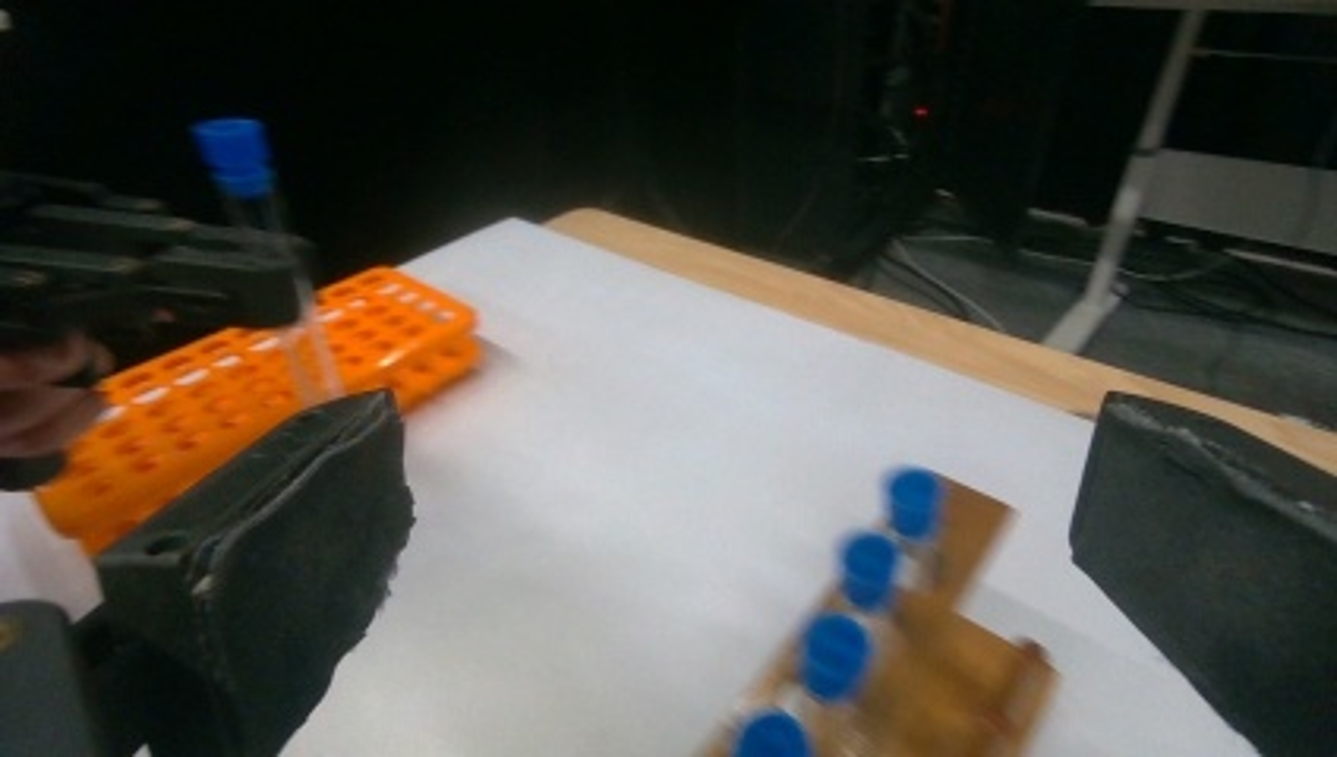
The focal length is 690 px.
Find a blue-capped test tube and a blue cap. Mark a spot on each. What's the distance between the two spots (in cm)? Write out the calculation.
Blue-capped test tube: pixel (228, 137), depth: about 21.2 cm
Blue cap: pixel (912, 484), depth: about 19.9 cm
Gap in the image plane: about 23.3 cm
Depth gap = 21.2 - 19.9 = 1.3 cm
Straight-line distance = sqrt(gap in the image plane^2 + depth gap^2) = sqrt(23.3^2 + 1.3^2) = 23.3 cm
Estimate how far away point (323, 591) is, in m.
0.072
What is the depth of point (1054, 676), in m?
0.267
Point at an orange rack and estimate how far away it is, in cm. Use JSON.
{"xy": [197, 402], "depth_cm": 38.8}
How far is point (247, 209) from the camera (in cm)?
22.3
